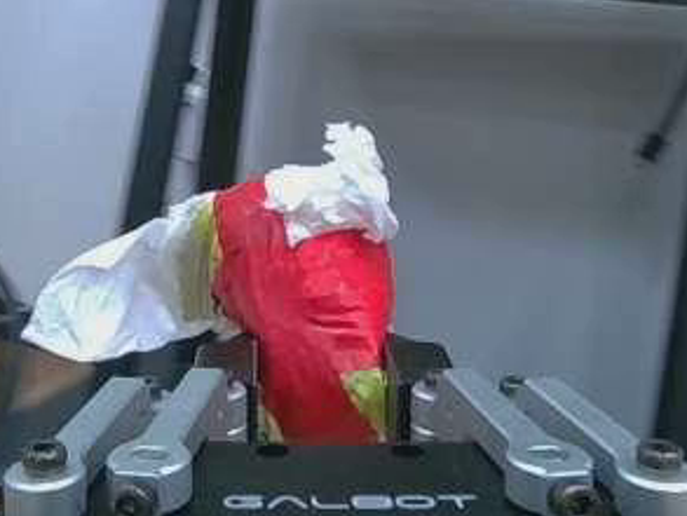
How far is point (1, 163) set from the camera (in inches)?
51.09

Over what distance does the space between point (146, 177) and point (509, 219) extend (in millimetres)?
434

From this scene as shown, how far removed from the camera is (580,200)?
1.05 meters

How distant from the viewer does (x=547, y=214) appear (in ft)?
3.51

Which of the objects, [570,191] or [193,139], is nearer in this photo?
[570,191]

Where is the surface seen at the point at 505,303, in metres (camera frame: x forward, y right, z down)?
(1.102, 0.187, 0.051)

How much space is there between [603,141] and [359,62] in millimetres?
298

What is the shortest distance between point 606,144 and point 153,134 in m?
0.50

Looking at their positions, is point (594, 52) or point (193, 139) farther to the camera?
point (193, 139)

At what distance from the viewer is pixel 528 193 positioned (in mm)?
1072

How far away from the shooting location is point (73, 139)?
125.2 centimetres

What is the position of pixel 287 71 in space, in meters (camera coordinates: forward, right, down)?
(1.140, -0.071, -0.236)

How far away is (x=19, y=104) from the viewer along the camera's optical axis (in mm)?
1272

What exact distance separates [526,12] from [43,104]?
0.67 m

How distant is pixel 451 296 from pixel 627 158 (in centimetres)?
25.8

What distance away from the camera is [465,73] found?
1.07 meters

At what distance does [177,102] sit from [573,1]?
1.512 ft

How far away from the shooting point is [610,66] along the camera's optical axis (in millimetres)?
1020

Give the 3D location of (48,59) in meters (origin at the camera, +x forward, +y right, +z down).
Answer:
(1.246, -0.417, -0.279)

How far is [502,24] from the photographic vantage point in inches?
41.22
